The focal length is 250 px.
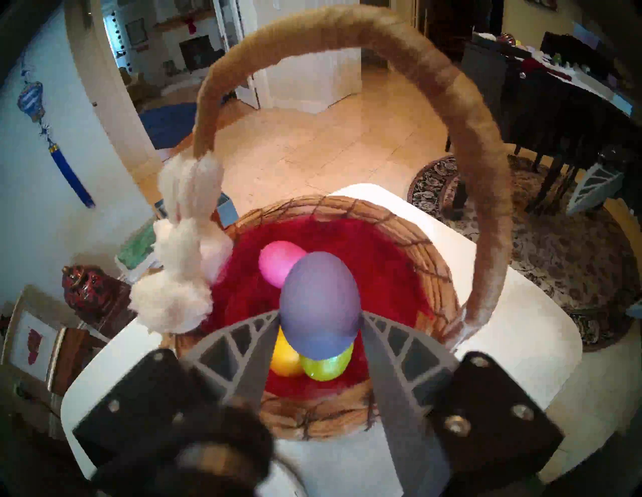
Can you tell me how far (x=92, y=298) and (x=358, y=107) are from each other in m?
3.049

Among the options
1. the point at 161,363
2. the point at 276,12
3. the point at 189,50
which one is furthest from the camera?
the point at 189,50

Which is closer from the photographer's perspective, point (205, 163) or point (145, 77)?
point (205, 163)

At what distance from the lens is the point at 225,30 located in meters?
2.636

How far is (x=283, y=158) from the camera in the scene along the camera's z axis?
7.007ft

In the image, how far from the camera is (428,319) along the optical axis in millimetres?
166

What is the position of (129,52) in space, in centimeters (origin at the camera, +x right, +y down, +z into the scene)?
(-361.6, -369.1, 348.0)

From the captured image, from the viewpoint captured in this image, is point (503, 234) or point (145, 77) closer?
point (503, 234)

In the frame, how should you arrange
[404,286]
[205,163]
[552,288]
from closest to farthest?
[205,163] → [404,286] → [552,288]

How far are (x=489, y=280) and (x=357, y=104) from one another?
10.859 feet

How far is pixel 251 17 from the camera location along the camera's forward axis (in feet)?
7.349

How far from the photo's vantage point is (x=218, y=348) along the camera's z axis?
8.8 cm

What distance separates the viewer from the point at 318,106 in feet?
8.971

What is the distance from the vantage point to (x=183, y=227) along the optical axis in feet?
0.474

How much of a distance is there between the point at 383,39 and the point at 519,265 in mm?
1531

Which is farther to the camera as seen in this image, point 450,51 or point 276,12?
point 450,51

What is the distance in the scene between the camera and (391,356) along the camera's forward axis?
0.076 meters

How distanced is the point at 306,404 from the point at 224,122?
11.389 ft

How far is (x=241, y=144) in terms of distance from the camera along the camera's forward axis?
7.956 ft

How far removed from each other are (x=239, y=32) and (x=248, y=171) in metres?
1.941

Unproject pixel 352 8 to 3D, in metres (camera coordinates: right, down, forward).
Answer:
(0.010, -0.072, 0.061)

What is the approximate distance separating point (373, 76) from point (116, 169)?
3977 mm

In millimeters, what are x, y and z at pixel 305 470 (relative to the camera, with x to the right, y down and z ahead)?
(-15, 214, 203)
